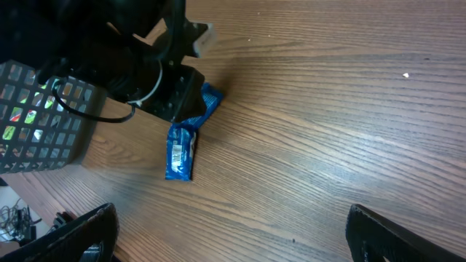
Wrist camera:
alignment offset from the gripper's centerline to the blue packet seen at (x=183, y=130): 8.5cm left; 10.4cm down
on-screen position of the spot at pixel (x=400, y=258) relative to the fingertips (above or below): below
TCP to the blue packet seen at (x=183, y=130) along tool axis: 30.9cm
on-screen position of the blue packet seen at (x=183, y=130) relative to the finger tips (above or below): above
